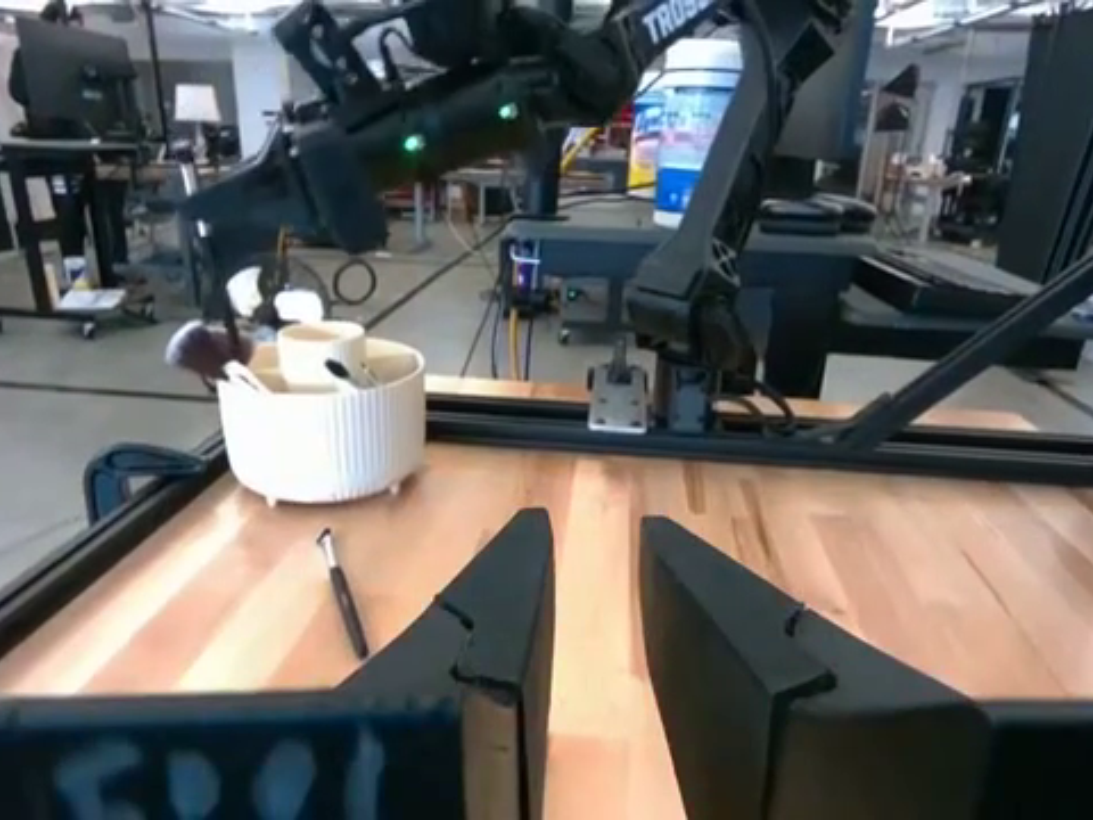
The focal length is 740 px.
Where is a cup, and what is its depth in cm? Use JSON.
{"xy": [315, 342], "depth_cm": 50.6}
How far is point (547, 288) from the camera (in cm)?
99.2
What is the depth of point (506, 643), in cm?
6.7
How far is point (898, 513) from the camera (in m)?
0.545
